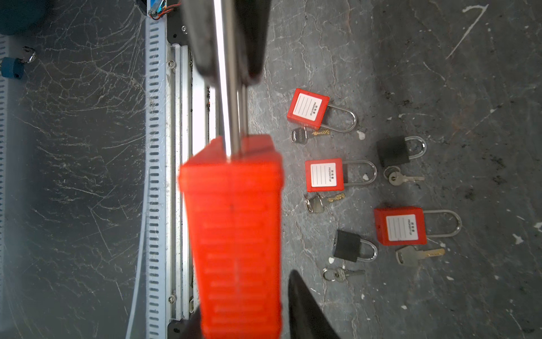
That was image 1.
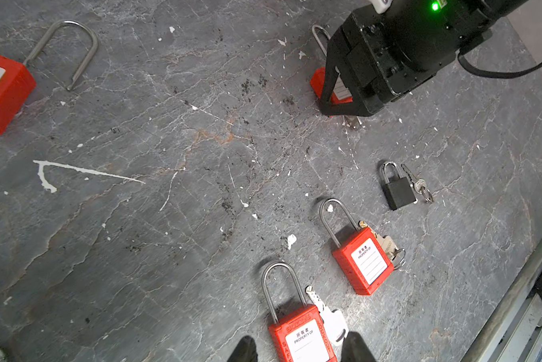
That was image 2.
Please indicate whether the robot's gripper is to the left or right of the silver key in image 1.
left
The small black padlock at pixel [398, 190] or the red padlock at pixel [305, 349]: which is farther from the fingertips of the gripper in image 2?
the small black padlock
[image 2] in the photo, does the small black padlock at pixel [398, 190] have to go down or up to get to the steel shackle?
down
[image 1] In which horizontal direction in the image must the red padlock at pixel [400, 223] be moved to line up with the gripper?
left
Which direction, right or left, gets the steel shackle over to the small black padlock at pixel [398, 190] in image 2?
right
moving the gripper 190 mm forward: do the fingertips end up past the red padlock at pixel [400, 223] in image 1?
yes
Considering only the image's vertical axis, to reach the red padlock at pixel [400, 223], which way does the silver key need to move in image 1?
up
